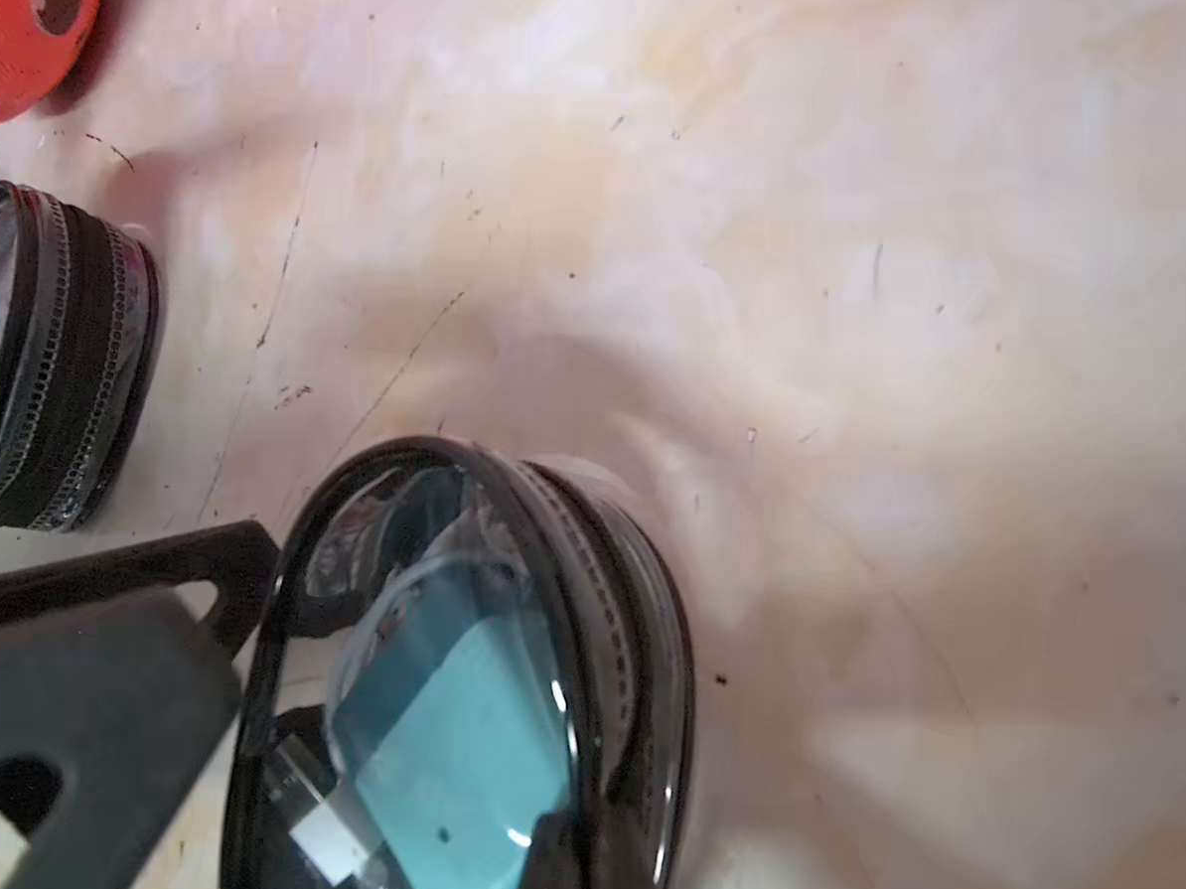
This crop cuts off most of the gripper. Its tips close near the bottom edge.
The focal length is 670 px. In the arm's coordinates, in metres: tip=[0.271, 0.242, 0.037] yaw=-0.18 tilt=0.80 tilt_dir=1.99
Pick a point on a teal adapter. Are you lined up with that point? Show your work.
Teal adapter: at (458, 761)
Going straight down, the gripper lands at: (645, 829)
Error right in the picture: about -0.023 m
Error up in the picture: about 0.011 m
Picture right, in the arm's axes = (cos(yaw), sin(yaw)) = (cos(-0.18), sin(-0.18)) = (0.984, -0.179)
Picture up, in the arm's axes = (-sin(yaw), cos(yaw)) = (0.179, 0.984)
Move = error right * picture right + error up * picture up = -0.023 * (0.984, -0.179) + 0.011 * (0.179, 0.984) = (-0.021, 0.015) m
Goal = tip + move = (0.271, 0.242) + (-0.021, 0.015) = (0.250, 0.257) m
Length of the move = sqrt((-0.021)^2 + 0.015^2) = 0.026 m
Lined up (within 0.02 m)? 0.026 >= 0.02, so no
